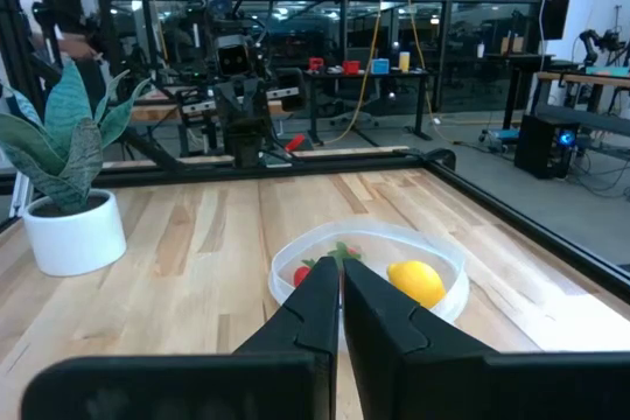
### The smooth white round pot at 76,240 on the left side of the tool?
yes

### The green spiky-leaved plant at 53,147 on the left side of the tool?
yes

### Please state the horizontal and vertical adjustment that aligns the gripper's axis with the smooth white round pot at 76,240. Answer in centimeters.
27.8 centimeters to the left, 12.7 centimeters down

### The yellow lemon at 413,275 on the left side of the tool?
no

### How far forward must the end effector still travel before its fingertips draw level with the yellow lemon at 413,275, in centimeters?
21.6 centimeters

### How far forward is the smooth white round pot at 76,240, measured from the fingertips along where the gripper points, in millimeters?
289 millimeters

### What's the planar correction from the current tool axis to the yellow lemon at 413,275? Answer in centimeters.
8.4 centimeters to the right, 12.8 centimeters down

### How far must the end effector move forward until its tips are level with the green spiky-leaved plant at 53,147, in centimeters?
30.9 centimeters

